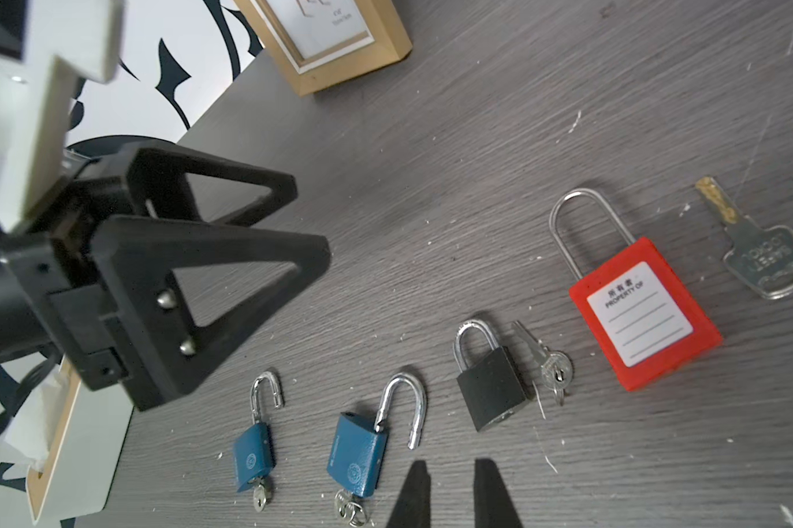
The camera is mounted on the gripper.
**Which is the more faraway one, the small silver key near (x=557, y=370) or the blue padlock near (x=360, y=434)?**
The blue padlock.

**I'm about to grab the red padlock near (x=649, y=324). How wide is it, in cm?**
4 centimeters.

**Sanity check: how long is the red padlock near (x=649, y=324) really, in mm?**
95 millimeters.

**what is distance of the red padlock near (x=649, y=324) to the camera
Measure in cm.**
15 centimeters.

